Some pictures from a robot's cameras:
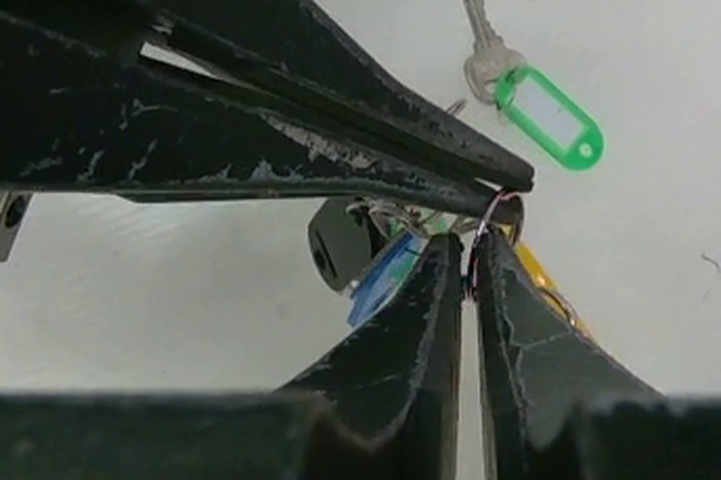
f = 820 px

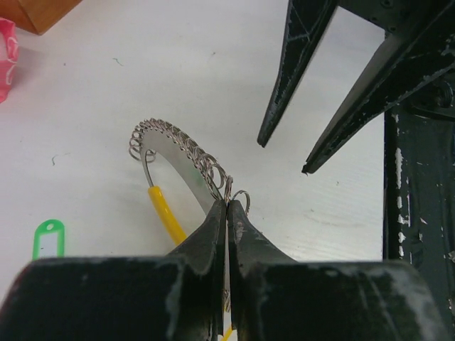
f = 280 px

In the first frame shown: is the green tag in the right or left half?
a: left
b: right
b
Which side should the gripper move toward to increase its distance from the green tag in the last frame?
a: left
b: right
b
